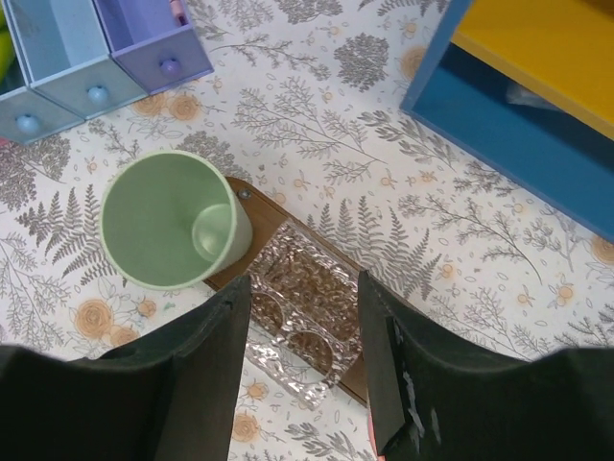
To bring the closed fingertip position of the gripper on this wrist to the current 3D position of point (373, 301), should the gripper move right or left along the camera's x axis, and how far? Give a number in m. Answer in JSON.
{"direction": "right", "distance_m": 0.022}

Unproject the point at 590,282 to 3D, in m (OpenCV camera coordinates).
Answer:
(0.278, 0.047, 0.366)

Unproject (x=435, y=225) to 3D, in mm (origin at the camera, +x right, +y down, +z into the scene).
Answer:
(128, -9, 377)

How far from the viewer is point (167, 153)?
23.3 cm

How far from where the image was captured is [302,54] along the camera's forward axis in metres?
0.397

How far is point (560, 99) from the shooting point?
0.243 m

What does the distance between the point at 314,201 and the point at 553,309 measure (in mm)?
258

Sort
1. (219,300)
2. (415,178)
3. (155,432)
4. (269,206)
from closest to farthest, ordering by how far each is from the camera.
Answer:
1. (155,432)
2. (219,300)
3. (269,206)
4. (415,178)

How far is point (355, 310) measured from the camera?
0.271 metres

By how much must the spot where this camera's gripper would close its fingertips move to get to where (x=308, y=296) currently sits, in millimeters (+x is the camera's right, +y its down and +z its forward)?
(2, 25, 123)

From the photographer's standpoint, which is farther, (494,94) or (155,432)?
(494,94)

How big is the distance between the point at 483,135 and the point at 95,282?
0.421 m

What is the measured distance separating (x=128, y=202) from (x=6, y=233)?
0.809ft

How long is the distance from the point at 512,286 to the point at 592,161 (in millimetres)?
144

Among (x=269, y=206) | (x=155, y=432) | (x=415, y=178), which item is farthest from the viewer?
(x=415, y=178)

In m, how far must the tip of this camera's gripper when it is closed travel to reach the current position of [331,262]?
0.125

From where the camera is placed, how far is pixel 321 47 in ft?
1.300

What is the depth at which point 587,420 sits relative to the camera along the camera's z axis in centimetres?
3.2

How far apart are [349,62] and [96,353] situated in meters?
0.399

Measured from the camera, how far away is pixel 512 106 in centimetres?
37.1

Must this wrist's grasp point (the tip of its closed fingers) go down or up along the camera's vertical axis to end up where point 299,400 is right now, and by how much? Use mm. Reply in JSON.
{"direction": "down", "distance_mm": 98}

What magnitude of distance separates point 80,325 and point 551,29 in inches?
18.73

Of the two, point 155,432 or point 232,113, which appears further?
point 232,113

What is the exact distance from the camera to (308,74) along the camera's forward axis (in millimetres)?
395

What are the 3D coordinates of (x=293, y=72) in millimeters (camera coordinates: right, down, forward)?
(-15, -171, 396)

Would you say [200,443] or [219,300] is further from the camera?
[219,300]

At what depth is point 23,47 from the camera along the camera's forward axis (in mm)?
336
